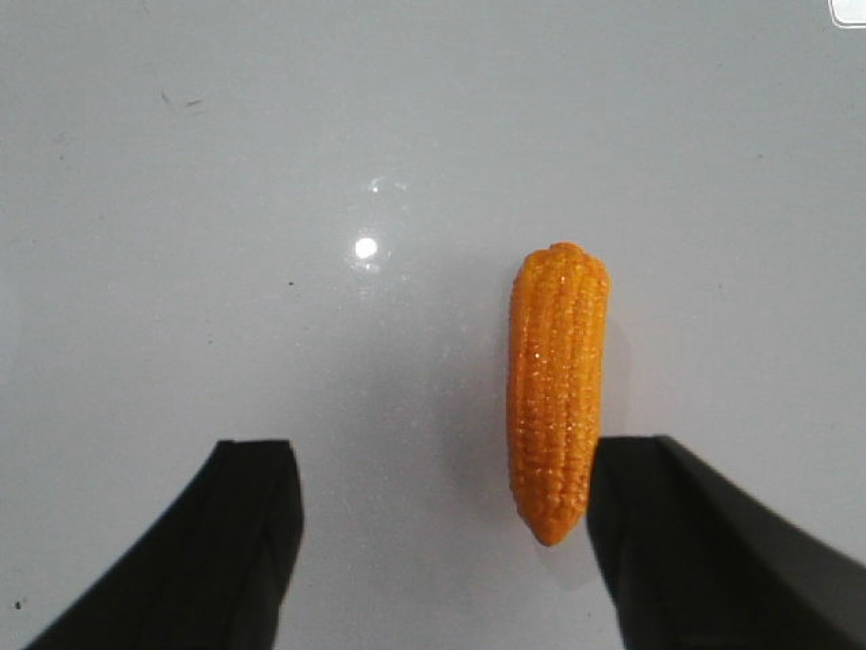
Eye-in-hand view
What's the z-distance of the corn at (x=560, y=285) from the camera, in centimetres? That's 30.8 centimetres.
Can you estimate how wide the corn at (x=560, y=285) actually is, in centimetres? Somewhere near 4.0 centimetres.
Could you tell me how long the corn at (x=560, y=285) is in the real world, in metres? I'd guess 0.137 metres.
